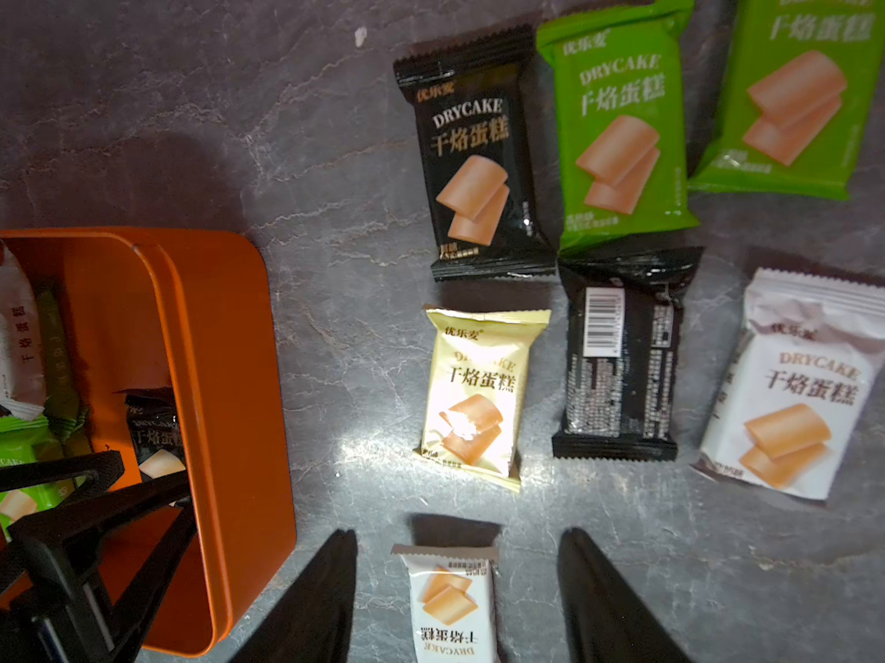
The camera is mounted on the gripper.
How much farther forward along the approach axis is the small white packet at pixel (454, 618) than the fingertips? 5.7 centimeters
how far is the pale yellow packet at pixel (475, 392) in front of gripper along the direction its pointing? 8.3 centimeters
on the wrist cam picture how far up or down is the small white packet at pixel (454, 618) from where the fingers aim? down 12.6 centimeters
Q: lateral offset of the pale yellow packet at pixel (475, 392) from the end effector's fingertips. right 0.9 centimeters
